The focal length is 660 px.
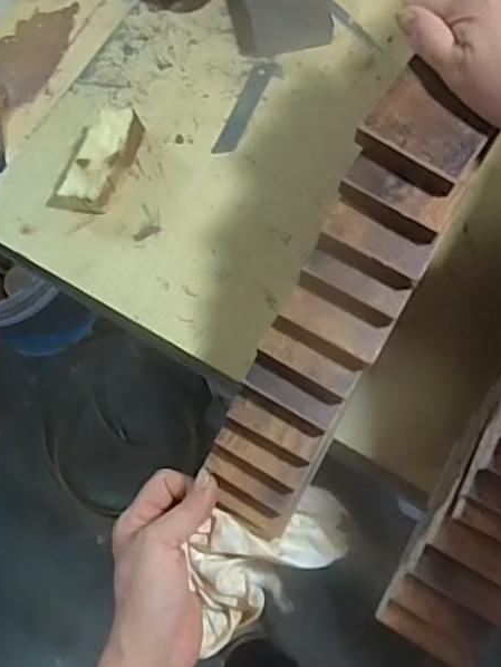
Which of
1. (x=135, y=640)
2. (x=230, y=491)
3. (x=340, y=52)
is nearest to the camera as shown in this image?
(x=135, y=640)

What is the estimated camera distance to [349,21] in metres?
0.577

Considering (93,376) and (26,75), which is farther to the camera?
(93,376)

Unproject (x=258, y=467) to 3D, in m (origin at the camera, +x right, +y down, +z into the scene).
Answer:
(0.005, 0.086, 0.429)

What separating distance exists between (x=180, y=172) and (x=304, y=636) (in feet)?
3.235

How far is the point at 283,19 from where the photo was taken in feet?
1.796

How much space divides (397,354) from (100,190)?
25.8cm

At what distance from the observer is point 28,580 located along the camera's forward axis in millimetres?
1275

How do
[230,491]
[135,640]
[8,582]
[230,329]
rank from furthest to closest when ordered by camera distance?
[8,582] → [230,329] → [230,491] → [135,640]

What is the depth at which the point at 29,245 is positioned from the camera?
514 mm

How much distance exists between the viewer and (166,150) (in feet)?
1.778

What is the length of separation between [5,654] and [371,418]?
1.070m

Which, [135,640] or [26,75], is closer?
[135,640]

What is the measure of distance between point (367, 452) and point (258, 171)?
0.779 feet

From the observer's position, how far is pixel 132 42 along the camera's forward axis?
57.2cm

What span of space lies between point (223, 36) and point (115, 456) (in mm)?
970

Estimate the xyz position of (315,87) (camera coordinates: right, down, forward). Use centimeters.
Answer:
(5.6, -21.2, 55.7)

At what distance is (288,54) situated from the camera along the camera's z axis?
1.858 ft

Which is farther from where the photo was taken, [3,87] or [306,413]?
[3,87]

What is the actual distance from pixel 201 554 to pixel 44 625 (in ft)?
3.160

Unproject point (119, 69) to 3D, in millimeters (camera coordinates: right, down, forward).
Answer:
(-116, -234, 563)

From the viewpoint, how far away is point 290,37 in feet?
1.817

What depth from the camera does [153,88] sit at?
0.558 metres
